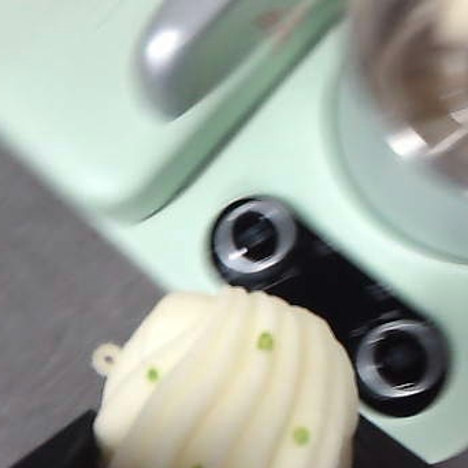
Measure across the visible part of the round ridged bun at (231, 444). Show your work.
Physical size ≈ 4.4 cm
Edge pixels: (100, 444), (351, 444)
Apparent size = 351 - 100 = 251 px
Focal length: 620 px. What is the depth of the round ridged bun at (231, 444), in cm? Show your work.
Distance from the camera = focal length * physical size / apparent size = 620 * 4.4 / 251 = 10.9 cm
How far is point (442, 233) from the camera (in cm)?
26.3
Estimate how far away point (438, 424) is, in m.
0.279
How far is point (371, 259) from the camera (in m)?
0.296
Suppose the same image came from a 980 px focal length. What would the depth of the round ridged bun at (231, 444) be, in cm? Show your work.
Distance from the camera = focal length * physical size / apparent size = 980 * 4.4 / 251 = 17.2 cm
